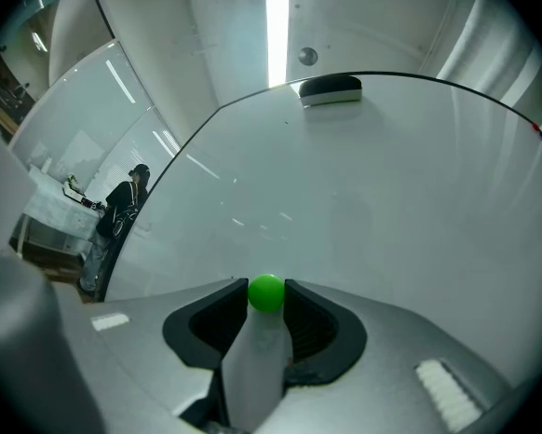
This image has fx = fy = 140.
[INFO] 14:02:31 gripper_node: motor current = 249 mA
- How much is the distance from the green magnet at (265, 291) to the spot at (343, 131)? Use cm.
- 20.5 centimetres
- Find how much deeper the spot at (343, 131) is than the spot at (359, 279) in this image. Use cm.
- 6.8 centimetres
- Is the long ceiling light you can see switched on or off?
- Switched on
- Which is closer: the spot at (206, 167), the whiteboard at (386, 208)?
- The whiteboard at (386, 208)
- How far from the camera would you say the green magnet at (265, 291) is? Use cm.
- 10.3 centimetres
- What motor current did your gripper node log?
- The gripper node logged a motor current of 249 mA.
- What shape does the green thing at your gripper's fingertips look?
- Round
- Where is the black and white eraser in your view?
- The eraser is on the whiteboard, near its edge.
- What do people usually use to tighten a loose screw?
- A screwdriver
